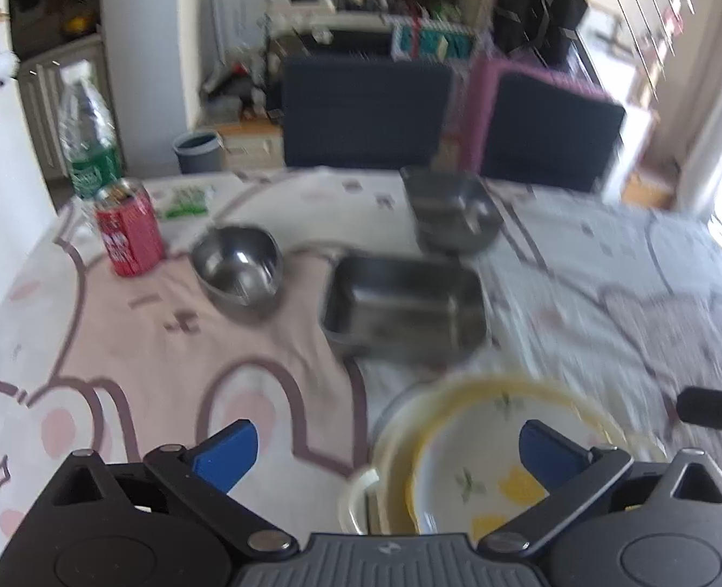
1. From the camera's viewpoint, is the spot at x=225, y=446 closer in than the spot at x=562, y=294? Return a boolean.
True
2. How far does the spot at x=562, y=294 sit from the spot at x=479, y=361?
About 15.7 cm.
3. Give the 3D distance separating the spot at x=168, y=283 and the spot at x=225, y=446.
About 33.9 cm.
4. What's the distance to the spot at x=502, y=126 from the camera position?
About 97.2 cm.
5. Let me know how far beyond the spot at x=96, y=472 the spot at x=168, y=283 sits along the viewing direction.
About 32.6 cm.
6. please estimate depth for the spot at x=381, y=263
About 37.8 cm.
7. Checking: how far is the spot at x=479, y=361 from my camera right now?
About 35.0 cm.
